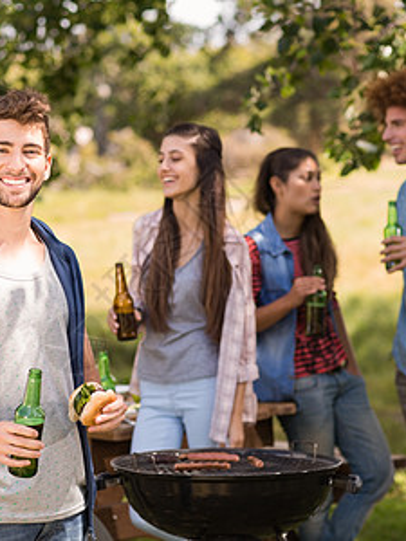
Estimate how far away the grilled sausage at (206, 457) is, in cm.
358.3
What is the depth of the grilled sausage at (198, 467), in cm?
346.4
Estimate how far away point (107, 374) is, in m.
3.685
